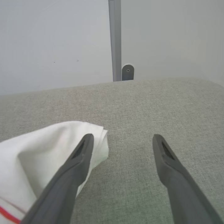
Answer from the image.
Let me know the depth of pixel (218,110). Round it.
Answer:
The camera is 21 centimetres from pixel (218,110).
in the picture how much farther away pixel (4,112) is than pixel (214,195)
Round it.
Answer:
10 centimetres, approximately.
I need to know which of pixel (110,23) and pixel (166,71) is farther from the camera.
Answer:
Pixel (166,71) is farther.
